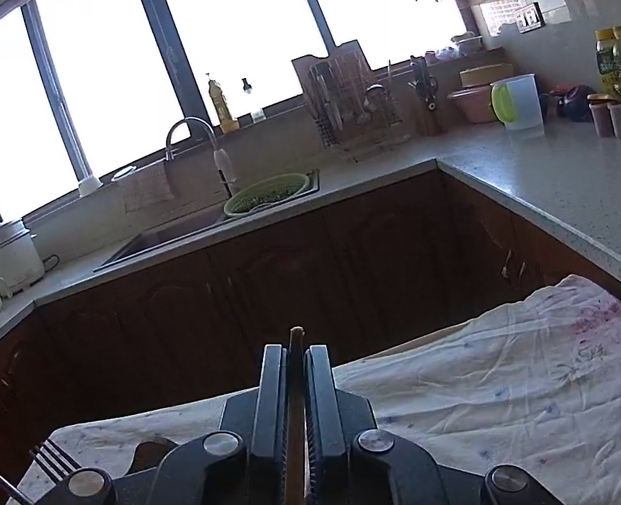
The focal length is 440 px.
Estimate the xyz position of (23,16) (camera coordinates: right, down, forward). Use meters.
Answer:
(-1.474, -1.224, 1.659)

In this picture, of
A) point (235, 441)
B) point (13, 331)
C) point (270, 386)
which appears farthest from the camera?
point (13, 331)

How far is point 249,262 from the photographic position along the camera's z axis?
128.0cm

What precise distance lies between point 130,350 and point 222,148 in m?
0.848

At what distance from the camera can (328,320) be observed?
1.331m

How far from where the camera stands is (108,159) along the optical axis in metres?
1.934

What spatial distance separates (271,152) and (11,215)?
1.533m

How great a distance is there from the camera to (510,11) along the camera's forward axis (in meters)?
1.343

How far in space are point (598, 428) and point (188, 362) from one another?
1.300 meters

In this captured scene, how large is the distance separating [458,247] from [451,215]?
3.82 inches

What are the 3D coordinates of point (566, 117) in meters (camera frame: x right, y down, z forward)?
(0.766, -0.396, 1.098)

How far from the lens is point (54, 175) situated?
6.360 feet

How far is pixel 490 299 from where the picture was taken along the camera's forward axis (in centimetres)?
104.5

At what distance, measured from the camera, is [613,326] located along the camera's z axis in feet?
1.239

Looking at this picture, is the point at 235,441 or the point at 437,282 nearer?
the point at 235,441

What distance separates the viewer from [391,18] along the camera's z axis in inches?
66.81

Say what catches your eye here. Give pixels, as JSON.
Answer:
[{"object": "wooden spoon handle", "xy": [297, 336]}]

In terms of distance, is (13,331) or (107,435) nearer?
(107,435)
